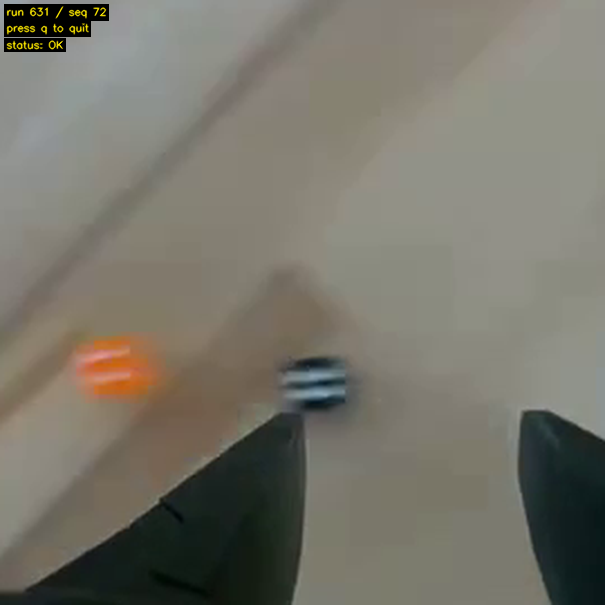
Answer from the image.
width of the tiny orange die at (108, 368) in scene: 2.1 cm
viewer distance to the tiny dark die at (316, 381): 19.0 cm
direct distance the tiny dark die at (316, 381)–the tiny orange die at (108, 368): 5.7 cm
